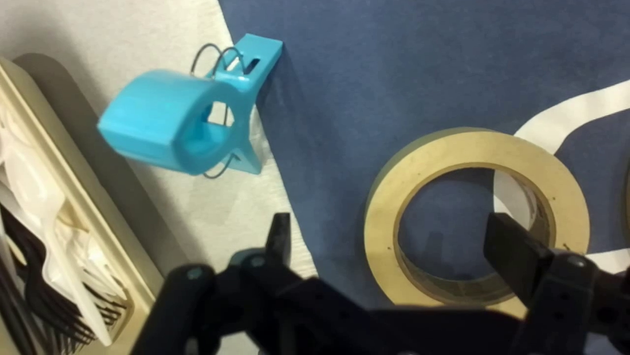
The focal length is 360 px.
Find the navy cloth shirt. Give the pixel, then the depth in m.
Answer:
(393, 64), 0.199 m

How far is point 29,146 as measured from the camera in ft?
0.73

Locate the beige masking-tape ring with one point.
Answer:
[472,147]

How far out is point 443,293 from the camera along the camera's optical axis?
0.694 ft

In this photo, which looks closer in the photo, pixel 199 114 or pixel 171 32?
pixel 199 114

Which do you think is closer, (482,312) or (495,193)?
(482,312)

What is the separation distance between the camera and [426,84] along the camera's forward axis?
0.20 m

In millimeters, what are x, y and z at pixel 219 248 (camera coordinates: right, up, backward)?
(-65, -47, -241)

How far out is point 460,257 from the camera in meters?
0.22

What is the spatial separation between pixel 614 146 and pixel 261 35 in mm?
202

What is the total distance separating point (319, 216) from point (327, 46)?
0.332 feet

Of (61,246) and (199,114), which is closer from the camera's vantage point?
(199,114)

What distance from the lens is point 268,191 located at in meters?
0.23

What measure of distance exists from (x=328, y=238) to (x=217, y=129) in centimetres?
12.0

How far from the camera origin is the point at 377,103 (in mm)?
205

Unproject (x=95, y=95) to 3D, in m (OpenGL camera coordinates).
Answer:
(-0.138, 0.052, -0.226)

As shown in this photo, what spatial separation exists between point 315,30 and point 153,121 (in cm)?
12.9

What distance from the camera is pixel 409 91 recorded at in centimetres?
20.2

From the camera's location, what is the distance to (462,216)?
0.22m
